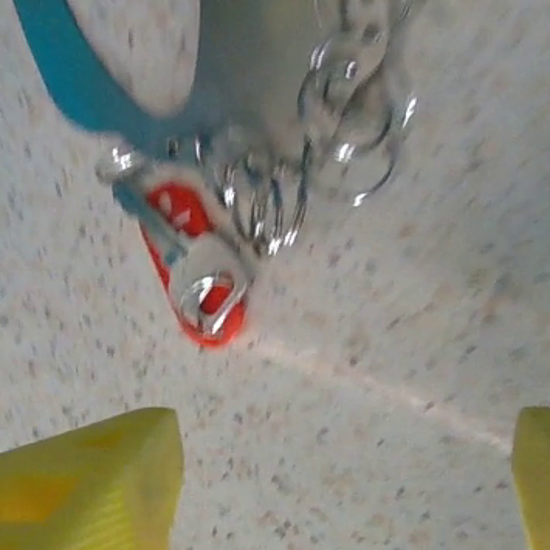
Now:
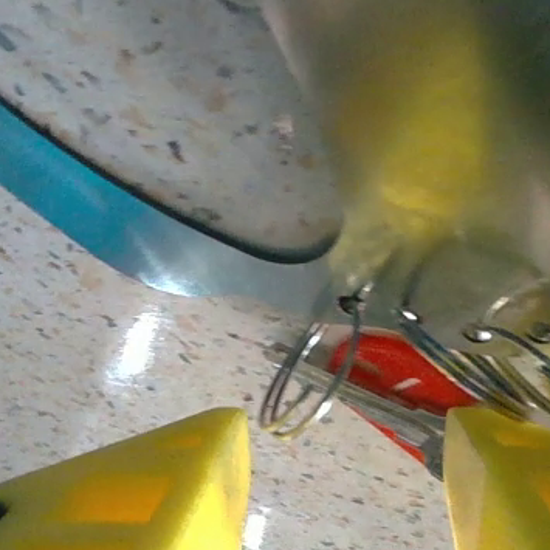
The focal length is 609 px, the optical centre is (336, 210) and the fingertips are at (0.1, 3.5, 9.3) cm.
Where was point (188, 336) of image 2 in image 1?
[70, 169]
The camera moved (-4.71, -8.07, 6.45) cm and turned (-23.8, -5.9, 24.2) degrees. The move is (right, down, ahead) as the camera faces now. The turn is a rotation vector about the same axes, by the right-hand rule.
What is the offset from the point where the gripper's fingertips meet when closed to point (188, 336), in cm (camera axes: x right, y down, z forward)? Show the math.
Match in image 1: (70, 169)
Lens distortion: small
Corrected for the turn = (70, 169) rotated by (23.8, 5.9, -24.2) degrees = (75, 19)
Disparity in y = 19 - 336 = -317 px
Pixels from centre = 19 - 210 = -191 px
Depth = (focal length · move down - pixels from centre · move ahead) / disparity = (609 · (-8.07) - (-191) · 6.45) / (-317) = (-4914.63 - (-1231.95)) / (-317) = -3682.68 / (-317) = 11.6 cm
Right of the camera = (x - centre x) · depth / focal length = (188 - 336) · 11.6 / 609 = -2.8 cm
Down from the camera = (y - centre y) · depth / focal length = (336 - 210) · 11.6 / 609 = 2.4 cm
From the fingertips = (right, down, depth) - fingertips = (-2.8, 2.4, 11.6) - (0.1, 3.5, 9.3) = (-2.9, -1.1, 2.3) cm
Between the fingers? no
